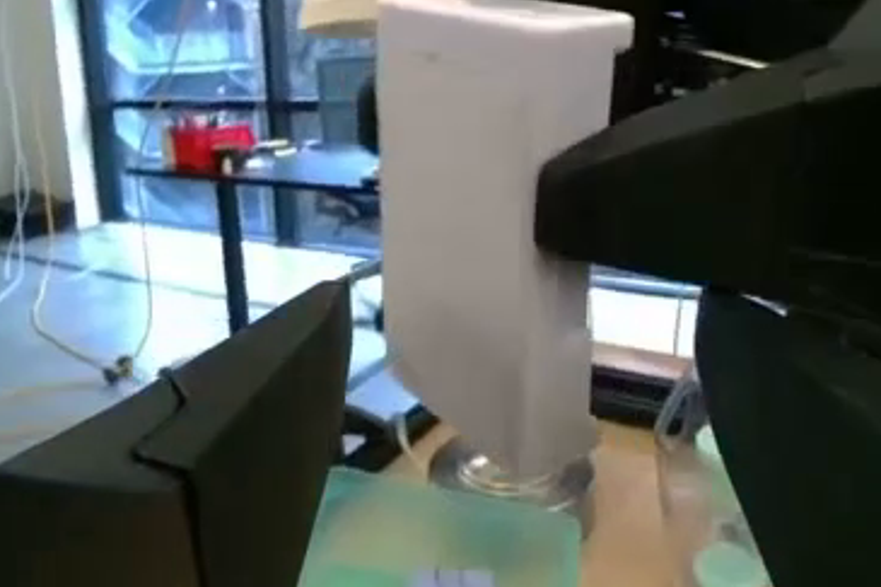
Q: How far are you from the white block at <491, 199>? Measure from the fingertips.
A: Approximately 20 mm.
